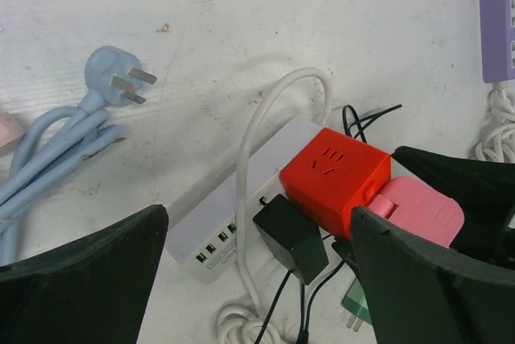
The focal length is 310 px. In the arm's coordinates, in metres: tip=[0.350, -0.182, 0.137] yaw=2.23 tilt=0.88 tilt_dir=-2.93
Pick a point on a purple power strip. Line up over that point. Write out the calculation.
Purple power strip: at (504, 13)
Going straight down, the gripper lands at: (194, 179)
Gap right in the picture ≈ 0.378 m
Gap up in the picture ≈ 0.190 m
Picture right, in the arm's axes = (cos(yaw), sin(yaw)) = (cos(2.23), sin(2.23)) = (-0.612, 0.790)
Picture up, in the arm's axes = (-sin(yaw), cos(yaw)) = (-0.790, -0.612)
Move = gap right * picture right + gap up * picture up = 0.378 * (-0.612, 0.790) + 0.190 * (-0.790, -0.612) = (-0.381, 0.182) m
Target = tip + move = (0.350, -0.182) + (-0.381, 0.182) = (-0.031, 0.000) m
Distance to move = sqrt((-0.381)^2 + 0.182^2) = 0.422 m
Lined up to begin with (within 0.02 m)? 0.422 >= 0.02, so no
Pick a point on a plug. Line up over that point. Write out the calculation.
Plug: at (114, 75)
Going straight down, the gripper lands at: (194, 179)
Gap right in the picture ≈ -0.058 m
Gap up in the picture ≈ 0.074 m
Picture right, in the arm's axes = (cos(yaw), sin(yaw)) = (cos(2.23), sin(2.23)) = (-0.612, 0.790)
Picture up, in the arm's axes = (-sin(yaw), cos(yaw)) = (-0.790, -0.612)
Move = gap right * picture right + gap up * picture up = -0.058 * (-0.612, 0.790) + 0.074 * (-0.790, -0.612) = (-0.023, -0.091) m
Target = tip + move = (0.350, -0.182) + (-0.023, -0.091) = (0.327, -0.273) m
Distance to move = sqrt((-0.023)^2 + (-0.091)^2) = 0.094 m
Lined up to begin with (within 0.02 m)? 0.094 >= 0.02, so no
